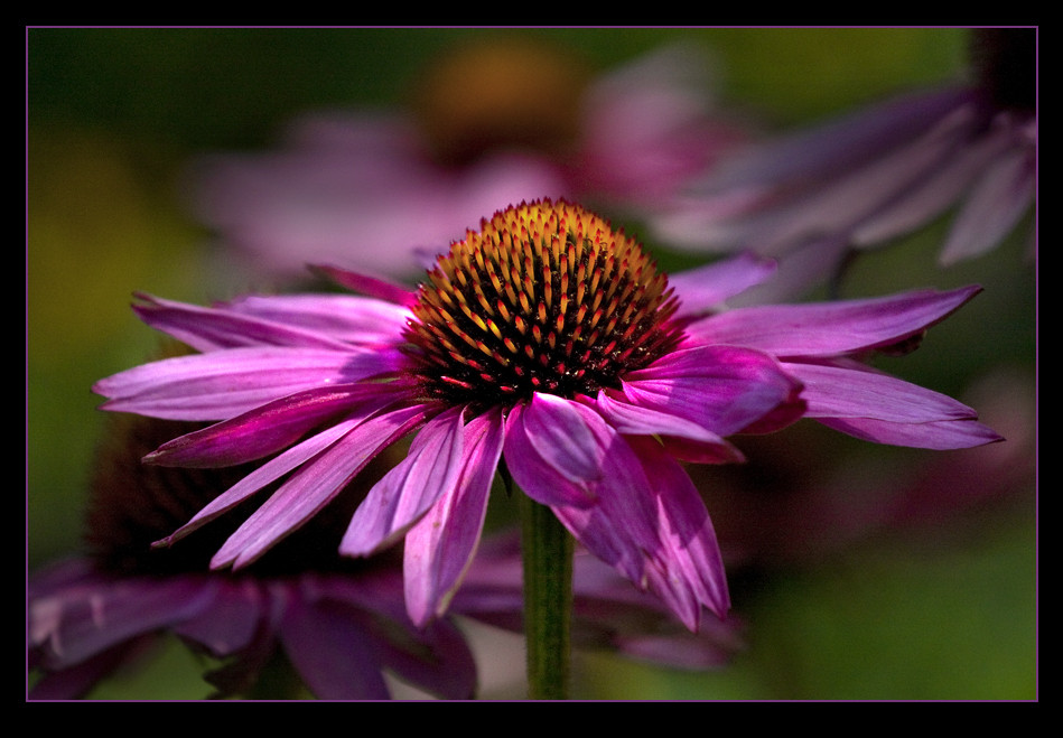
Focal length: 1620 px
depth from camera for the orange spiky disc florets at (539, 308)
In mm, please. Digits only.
186
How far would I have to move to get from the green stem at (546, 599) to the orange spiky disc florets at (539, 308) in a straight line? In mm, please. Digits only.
34
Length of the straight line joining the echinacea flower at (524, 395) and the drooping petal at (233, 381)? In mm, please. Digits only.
34
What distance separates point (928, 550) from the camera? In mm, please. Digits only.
271
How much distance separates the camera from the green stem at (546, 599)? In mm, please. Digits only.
172
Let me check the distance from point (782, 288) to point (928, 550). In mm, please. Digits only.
56
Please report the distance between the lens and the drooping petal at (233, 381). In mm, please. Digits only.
187
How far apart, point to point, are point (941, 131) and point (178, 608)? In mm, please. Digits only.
153
